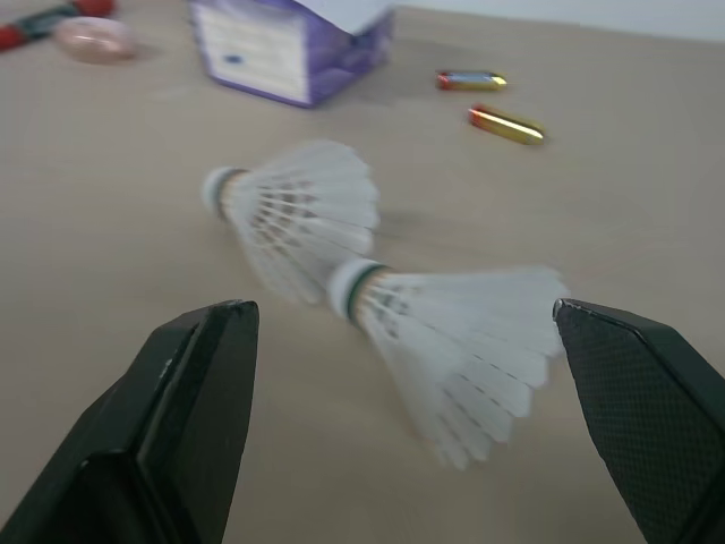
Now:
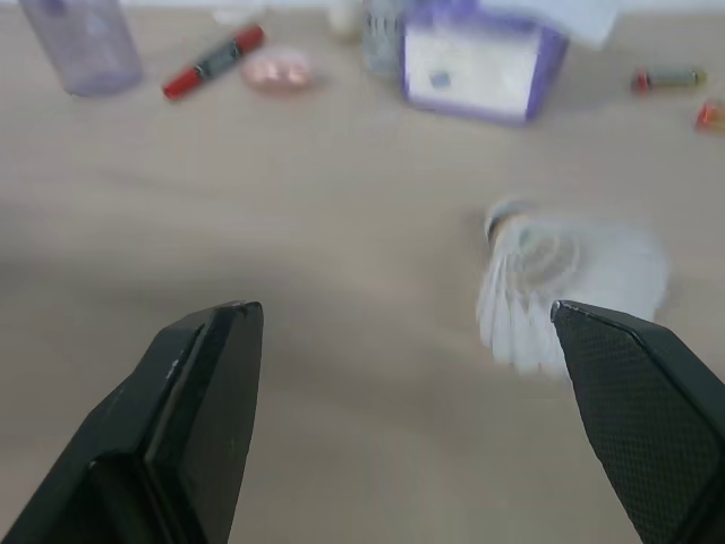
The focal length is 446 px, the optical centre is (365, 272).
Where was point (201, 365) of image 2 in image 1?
on the gripper
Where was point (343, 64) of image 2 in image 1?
[169, 36]
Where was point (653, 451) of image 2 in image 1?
on the gripper
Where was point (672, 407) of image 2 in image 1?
on the gripper
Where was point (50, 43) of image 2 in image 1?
out of view
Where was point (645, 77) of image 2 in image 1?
[440, 74]
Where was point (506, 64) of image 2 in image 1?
[284, 46]
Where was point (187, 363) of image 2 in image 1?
on the gripper
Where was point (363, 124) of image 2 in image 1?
[145, 94]
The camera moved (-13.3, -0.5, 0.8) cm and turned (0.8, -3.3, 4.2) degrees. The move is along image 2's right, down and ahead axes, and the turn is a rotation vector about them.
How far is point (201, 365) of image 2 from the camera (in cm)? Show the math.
Match in image 1: it moves with the camera, so can't triangulate
Depth by eye ≈ 6.6 cm
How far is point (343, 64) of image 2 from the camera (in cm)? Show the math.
Match in image 1: (169, 36)
Lens distortion: small
Without the rotation = (169, 36) rotated by (-0.8, 3.3, -4.2) degrees = (184, 63)
Parallax in x = 184 - 343 = -159 px
Pixels from centre = 184 - 365 = -181 px
Depth = (focal length * move right - pixels from centre * move ahead) / parallax = (446 * (-13.3) - (-181) * 0.8) / (-159) = (-5931.8 - (-144.8)) / (-159) = -5787 / (-159) = 36.4 cm
